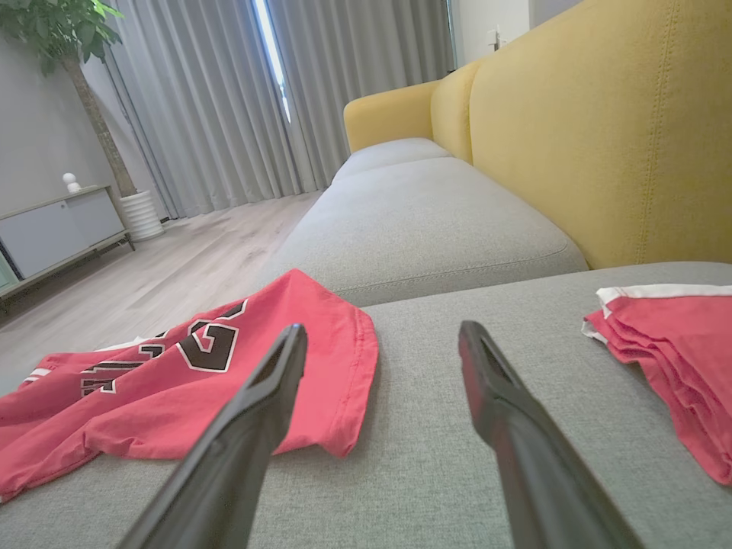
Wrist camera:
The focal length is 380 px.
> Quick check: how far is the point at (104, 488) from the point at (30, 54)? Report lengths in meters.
My estimate is 3.692 meters.
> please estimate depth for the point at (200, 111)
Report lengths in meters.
It's roughly 3.451 meters from the lens.
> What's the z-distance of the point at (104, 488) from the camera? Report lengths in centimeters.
22.7 centimeters, roughly.
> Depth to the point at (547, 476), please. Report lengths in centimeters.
Depth: 6.2 centimeters.
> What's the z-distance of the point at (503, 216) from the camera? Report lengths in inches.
It's about 26.3 inches away.
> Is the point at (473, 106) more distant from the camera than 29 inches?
Yes.
